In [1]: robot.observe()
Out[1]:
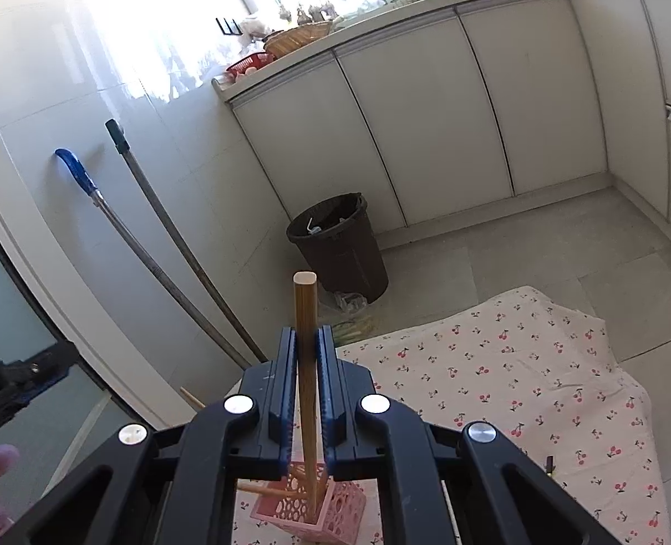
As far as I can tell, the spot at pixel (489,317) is 47.6cm from the camera.
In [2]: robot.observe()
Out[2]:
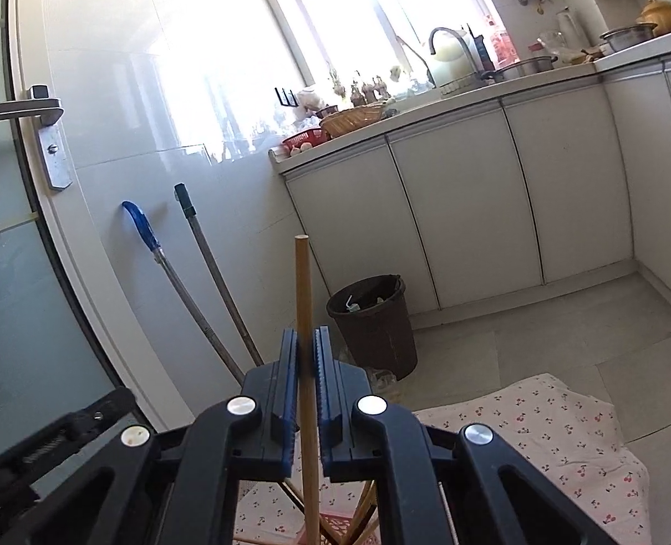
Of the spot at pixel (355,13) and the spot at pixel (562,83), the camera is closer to the spot at pixel (562,83).
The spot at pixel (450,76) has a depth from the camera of 125.4cm.
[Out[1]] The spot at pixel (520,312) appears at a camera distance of 45.2cm.
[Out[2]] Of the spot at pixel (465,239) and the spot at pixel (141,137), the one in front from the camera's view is the spot at pixel (141,137).
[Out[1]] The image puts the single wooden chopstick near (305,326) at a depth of 12.3cm.
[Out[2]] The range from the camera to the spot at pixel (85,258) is 38.6cm.
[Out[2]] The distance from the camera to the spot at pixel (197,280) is 74.0cm.
